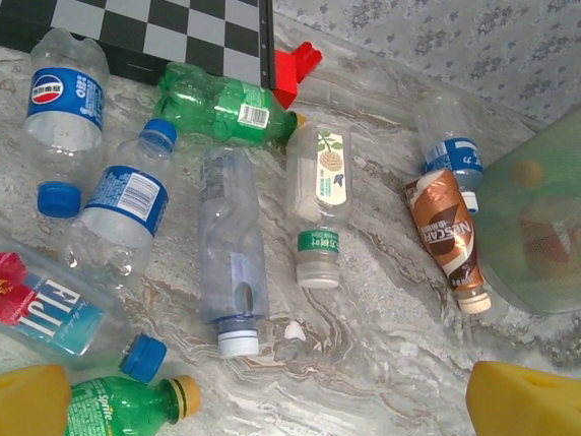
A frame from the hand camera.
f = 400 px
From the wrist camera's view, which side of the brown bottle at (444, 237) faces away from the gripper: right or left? right
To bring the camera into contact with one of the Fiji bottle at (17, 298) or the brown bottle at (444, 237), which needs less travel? the Fiji bottle
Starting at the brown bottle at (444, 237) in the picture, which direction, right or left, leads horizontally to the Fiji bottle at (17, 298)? left
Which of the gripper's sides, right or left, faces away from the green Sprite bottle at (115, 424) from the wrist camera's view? right
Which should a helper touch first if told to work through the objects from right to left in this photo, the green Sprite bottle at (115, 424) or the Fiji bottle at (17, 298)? the green Sprite bottle
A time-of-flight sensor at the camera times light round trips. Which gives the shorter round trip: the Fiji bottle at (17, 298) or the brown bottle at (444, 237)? the Fiji bottle
